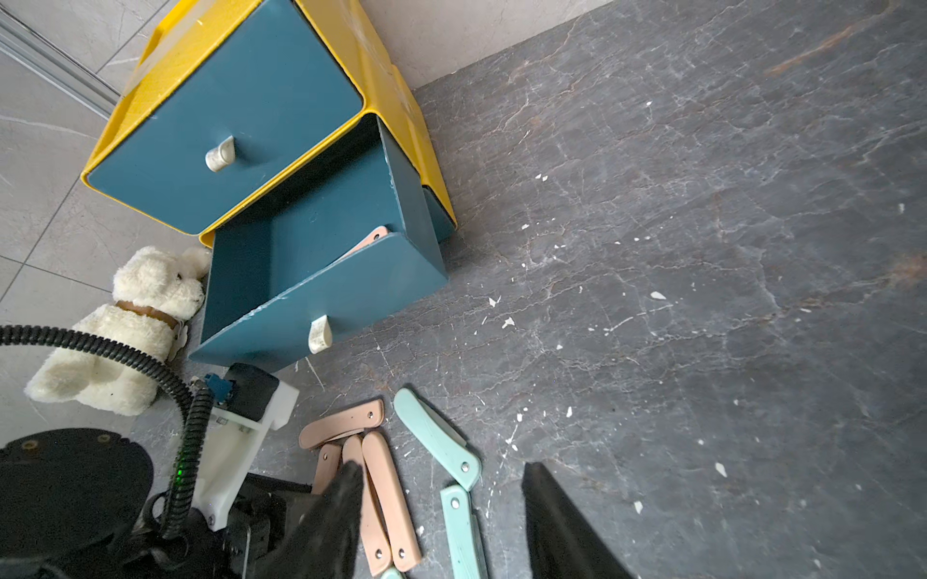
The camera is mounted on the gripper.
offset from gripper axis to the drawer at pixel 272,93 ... left by 0.108 meters, up by 0.100 meters
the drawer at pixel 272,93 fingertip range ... 0.221 meters
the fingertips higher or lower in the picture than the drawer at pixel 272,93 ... lower
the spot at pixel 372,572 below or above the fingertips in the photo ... below
